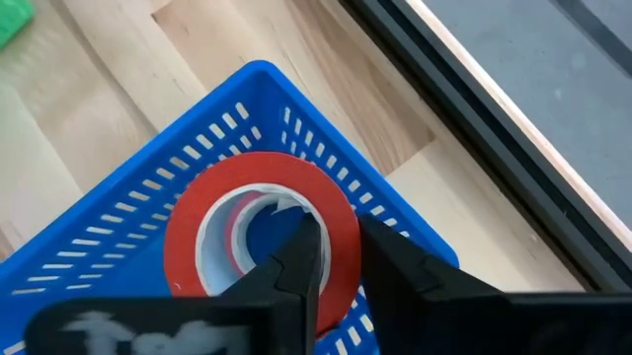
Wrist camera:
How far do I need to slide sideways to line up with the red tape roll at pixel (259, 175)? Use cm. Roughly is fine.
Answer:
3 cm left.
